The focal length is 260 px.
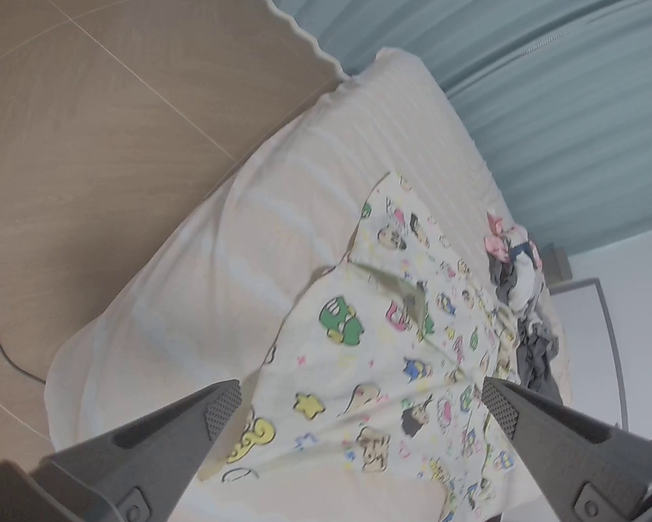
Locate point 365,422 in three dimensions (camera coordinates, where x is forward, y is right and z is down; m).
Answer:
(0.210, 0.033, 0.148)

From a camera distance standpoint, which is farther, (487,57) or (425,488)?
(487,57)

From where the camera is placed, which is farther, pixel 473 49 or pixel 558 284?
pixel 558 284

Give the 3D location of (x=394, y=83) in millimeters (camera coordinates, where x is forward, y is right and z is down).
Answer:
(590, 172, -482)

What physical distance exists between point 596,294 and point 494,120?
1.491m

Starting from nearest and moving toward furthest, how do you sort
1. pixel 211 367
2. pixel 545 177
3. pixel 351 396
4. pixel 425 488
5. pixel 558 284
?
pixel 211 367 < pixel 351 396 < pixel 425 488 < pixel 545 177 < pixel 558 284

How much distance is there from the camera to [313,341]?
0.676ft

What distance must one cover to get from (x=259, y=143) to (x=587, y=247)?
2.499 meters

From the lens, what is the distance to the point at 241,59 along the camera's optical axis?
0.840m

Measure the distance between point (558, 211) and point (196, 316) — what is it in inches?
86.22

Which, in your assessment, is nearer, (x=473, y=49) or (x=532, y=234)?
(x=473, y=49)

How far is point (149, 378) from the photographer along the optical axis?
0.144 metres

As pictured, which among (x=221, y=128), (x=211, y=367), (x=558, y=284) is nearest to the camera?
(x=211, y=367)

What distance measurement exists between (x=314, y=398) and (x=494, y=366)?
0.463 metres

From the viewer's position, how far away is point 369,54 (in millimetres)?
1164

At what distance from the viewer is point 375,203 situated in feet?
1.142

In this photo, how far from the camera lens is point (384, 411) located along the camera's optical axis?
228mm

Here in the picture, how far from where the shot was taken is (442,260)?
0.418m

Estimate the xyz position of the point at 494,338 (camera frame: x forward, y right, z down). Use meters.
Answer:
(0.477, 0.364, 0.174)

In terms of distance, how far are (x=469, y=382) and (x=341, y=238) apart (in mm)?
330

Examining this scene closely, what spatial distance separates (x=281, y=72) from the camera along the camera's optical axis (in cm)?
97.1

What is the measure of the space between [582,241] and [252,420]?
2.515 meters

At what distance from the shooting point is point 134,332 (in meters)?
0.159
